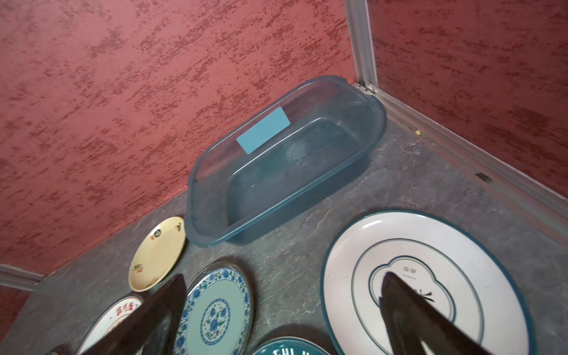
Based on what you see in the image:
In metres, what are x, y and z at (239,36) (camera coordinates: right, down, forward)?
(-0.084, -0.264, 0.412)

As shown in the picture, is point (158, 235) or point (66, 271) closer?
point (158, 235)

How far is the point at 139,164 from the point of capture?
0.524 m

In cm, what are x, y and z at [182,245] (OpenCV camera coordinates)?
(-20.6, 14.5, 41.8)

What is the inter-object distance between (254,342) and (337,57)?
0.555 metres

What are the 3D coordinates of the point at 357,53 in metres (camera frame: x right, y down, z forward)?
(0.188, -0.271, 0.483)

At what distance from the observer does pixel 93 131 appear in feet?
1.463

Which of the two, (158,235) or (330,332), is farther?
(158,235)

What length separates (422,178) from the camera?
0.288 m

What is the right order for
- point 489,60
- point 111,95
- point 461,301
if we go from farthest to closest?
point 111,95, point 489,60, point 461,301

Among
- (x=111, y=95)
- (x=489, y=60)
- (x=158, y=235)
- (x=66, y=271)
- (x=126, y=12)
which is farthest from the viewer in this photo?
(x=66, y=271)

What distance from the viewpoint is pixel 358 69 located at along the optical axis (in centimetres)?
51.5

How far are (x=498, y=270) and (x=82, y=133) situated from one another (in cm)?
71.8

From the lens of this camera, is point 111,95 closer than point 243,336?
No

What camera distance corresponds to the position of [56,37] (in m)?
0.341

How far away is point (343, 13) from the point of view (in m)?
0.438

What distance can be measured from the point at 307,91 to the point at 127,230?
2.047 feet

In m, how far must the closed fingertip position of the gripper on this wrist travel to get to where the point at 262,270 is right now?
0.244

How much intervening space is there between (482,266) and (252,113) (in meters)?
0.478

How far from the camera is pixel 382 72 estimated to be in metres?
0.476

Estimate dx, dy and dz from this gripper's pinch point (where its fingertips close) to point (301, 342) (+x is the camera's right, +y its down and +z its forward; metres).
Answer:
(0.024, 0.130, 0.131)

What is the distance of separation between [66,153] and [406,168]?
2.327ft

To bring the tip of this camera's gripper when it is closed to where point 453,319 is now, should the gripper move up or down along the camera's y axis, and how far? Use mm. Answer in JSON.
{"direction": "down", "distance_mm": 81}

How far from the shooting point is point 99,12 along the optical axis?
337mm

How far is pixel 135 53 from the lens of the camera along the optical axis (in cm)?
38.3

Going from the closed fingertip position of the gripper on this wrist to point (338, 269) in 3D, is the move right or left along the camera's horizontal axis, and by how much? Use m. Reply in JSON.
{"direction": "right", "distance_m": 0.076}
